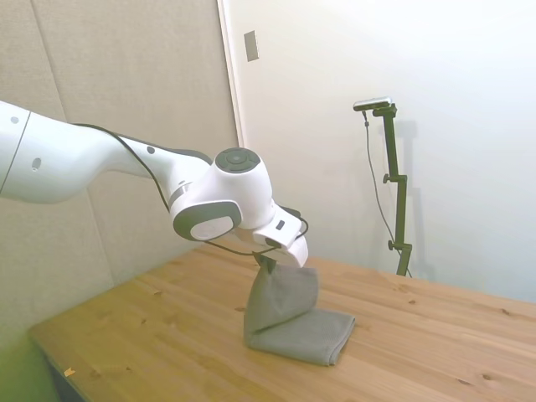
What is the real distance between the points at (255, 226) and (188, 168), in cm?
15.4
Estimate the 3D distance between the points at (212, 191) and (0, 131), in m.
0.263
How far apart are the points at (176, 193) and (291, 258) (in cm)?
25.2
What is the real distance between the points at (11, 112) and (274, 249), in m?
0.452
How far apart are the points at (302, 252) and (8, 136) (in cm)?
47.2
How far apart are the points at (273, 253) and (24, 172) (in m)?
0.430
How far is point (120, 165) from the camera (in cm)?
52.8
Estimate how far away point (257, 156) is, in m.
0.531
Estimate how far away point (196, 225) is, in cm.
51.5
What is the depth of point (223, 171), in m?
0.503
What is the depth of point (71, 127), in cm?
42.0
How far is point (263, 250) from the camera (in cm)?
67.4
